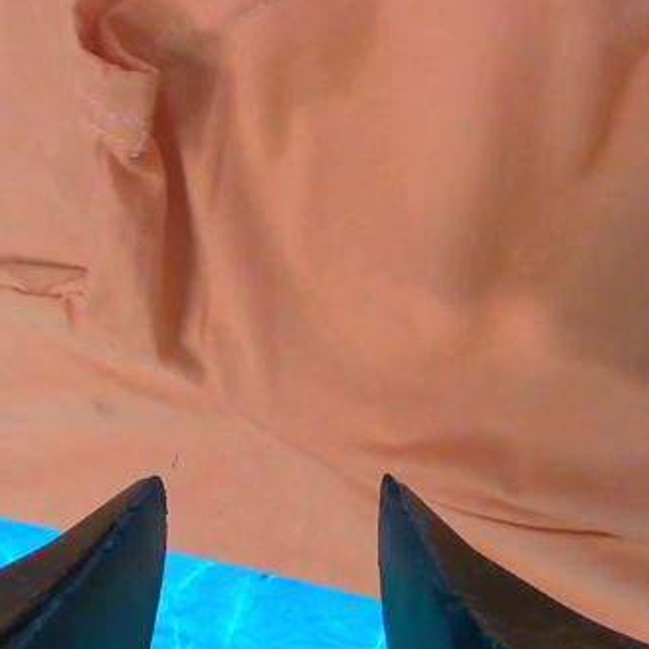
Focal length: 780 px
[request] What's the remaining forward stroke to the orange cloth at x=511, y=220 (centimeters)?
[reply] Estimated 6.8 cm.
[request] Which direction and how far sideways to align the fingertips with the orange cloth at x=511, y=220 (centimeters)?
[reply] 5.5 cm to the right to line up with the orange cloth at x=511, y=220.
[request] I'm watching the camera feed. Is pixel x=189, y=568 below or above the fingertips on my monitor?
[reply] In the image, pixel x=189, y=568 is below the fingertips.
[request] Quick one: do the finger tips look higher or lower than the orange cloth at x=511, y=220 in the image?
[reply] In the image, the finger tips appear lower than the orange cloth at x=511, y=220.
